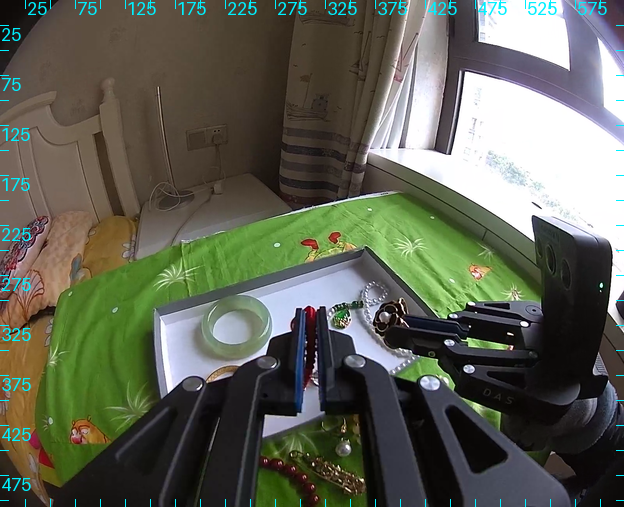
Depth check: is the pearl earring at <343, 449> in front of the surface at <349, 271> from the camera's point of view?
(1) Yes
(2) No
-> (1) Yes
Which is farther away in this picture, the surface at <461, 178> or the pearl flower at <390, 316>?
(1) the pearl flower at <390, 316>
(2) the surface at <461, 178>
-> (2) the surface at <461, 178>
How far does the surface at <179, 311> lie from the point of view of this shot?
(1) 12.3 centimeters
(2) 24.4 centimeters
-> (2) 24.4 centimeters
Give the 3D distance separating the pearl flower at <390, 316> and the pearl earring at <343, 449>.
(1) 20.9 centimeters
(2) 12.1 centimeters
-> (2) 12.1 centimeters
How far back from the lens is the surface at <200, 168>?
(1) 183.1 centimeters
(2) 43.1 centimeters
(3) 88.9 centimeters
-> (3) 88.9 centimeters
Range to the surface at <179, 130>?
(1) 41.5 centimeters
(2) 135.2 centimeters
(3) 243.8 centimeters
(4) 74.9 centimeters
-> (4) 74.9 centimeters
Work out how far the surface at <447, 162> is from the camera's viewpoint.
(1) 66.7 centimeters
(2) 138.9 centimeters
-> (1) 66.7 centimeters
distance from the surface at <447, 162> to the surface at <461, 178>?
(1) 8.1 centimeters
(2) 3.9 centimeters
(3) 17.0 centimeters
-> (3) 17.0 centimeters
